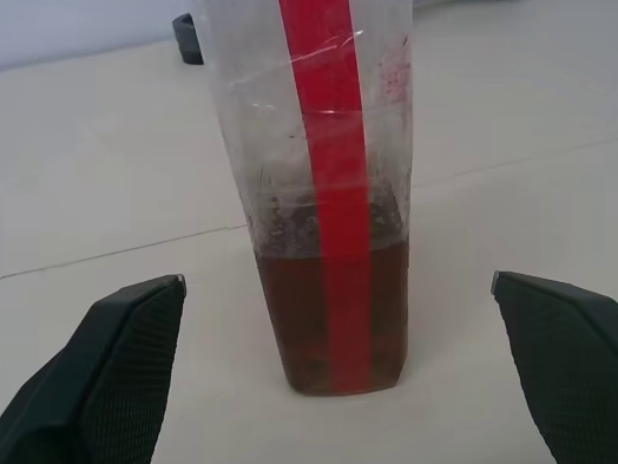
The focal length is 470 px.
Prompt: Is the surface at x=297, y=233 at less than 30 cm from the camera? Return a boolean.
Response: true

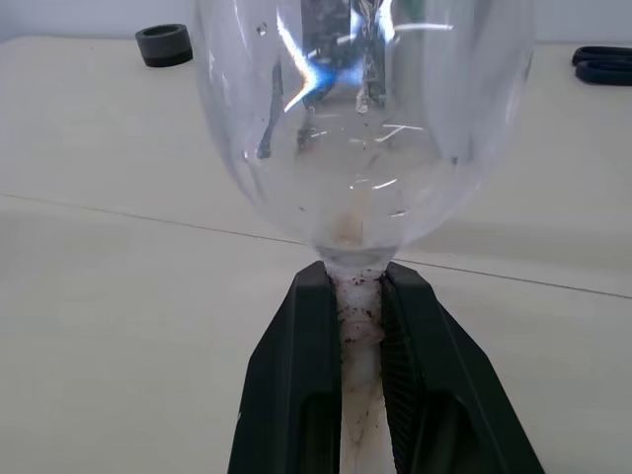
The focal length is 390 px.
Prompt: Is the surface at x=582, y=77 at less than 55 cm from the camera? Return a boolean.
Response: true

